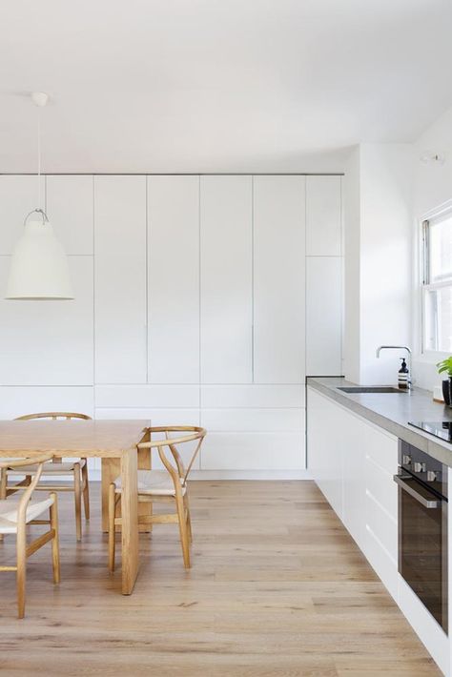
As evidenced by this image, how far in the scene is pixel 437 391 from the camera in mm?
3305

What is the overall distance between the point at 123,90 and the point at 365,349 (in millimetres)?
2423

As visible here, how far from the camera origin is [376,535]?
275cm

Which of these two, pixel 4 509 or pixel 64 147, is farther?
pixel 64 147

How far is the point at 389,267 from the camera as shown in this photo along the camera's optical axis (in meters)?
4.27

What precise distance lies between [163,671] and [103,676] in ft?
0.71

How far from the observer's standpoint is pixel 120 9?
7.97ft

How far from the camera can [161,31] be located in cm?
261

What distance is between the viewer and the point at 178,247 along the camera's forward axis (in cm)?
494

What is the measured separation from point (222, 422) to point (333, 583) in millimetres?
2170

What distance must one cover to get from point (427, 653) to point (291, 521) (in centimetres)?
168

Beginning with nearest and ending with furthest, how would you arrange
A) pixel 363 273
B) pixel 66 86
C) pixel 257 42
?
pixel 257 42
pixel 66 86
pixel 363 273

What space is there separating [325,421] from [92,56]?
2717mm

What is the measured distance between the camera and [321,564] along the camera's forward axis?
10.2 feet

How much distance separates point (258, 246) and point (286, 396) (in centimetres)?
131

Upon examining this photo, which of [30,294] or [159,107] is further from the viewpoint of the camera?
[159,107]

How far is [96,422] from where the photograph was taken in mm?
3711

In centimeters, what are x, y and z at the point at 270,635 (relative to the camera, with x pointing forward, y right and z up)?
(239, 18, -123)

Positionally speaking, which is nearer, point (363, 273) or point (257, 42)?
point (257, 42)

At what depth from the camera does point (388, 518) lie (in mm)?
2537

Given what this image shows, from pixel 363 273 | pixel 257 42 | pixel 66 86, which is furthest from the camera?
pixel 363 273

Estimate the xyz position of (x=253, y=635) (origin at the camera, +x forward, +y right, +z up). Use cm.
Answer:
(238, 11, -123)

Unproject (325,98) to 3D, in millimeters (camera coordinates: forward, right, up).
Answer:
(3395, 588, 1416)
